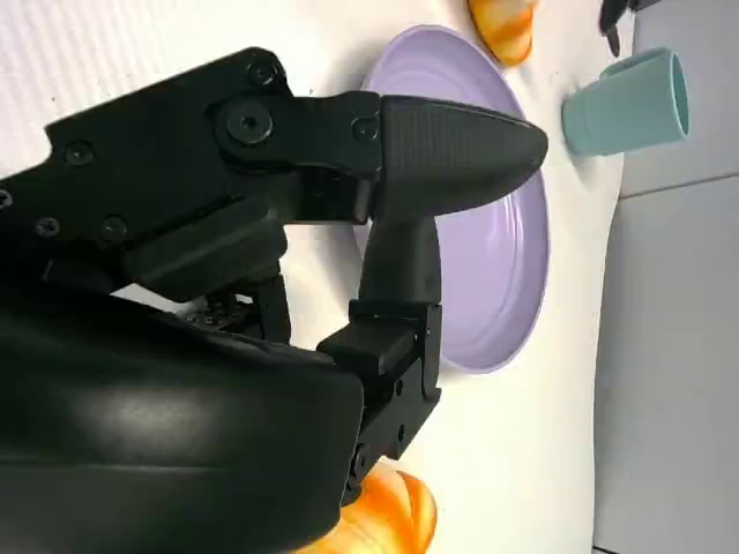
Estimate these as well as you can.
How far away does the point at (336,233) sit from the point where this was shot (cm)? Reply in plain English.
The point at (336,233) sits about 21.9 cm away.

